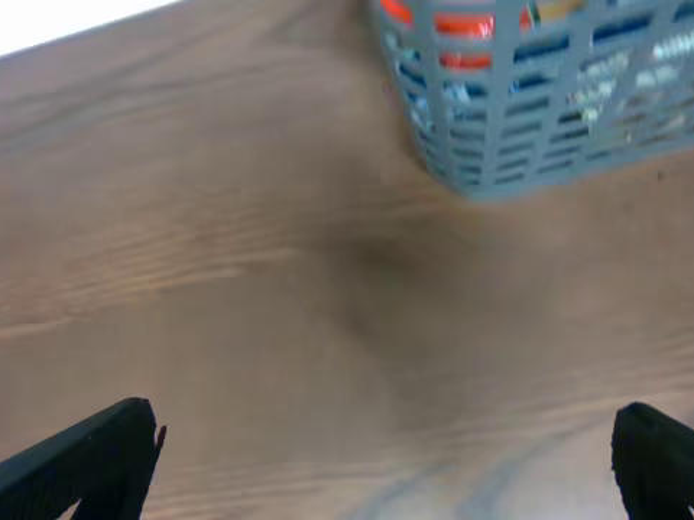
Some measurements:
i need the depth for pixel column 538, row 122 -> 268 mm.
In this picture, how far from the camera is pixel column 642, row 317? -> 327 mm.
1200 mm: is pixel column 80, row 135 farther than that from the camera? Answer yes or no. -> No.
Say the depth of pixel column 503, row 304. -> 352 mm.
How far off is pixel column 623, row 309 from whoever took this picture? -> 331 mm.
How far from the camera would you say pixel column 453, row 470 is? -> 319 mm.
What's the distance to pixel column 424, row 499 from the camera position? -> 317 mm.
